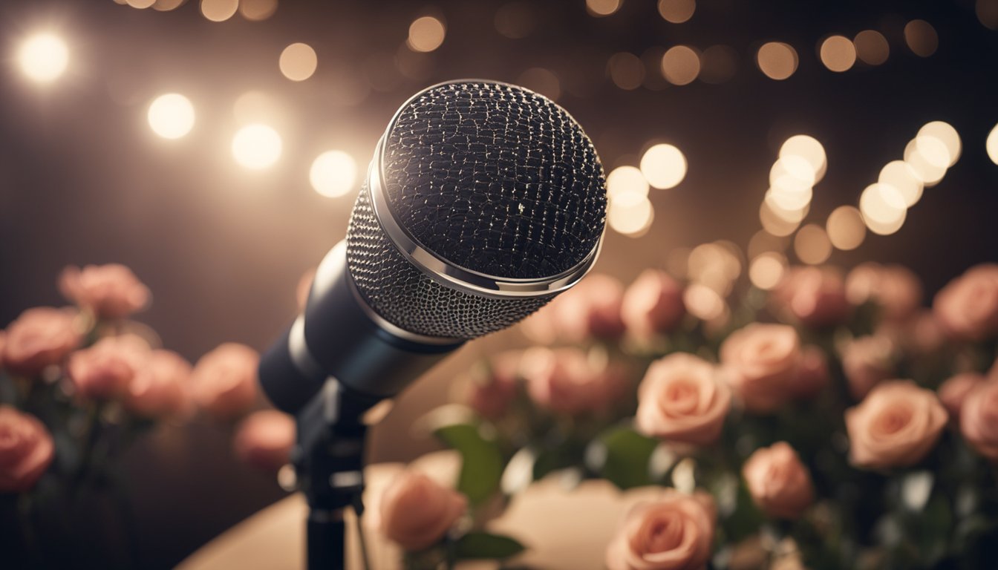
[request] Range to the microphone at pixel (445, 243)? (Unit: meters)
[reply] The camera is 0.296 meters from the microphone at pixel (445, 243).
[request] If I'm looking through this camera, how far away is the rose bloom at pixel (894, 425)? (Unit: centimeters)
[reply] Its depth is about 43.5 centimeters.
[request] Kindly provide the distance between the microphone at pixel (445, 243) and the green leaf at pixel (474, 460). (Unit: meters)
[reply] Around 0.199 meters, point to point.
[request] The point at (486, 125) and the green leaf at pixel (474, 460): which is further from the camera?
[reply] The green leaf at pixel (474, 460).
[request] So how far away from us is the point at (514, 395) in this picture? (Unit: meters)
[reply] Approximately 0.557 meters.
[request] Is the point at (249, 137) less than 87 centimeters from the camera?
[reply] yes
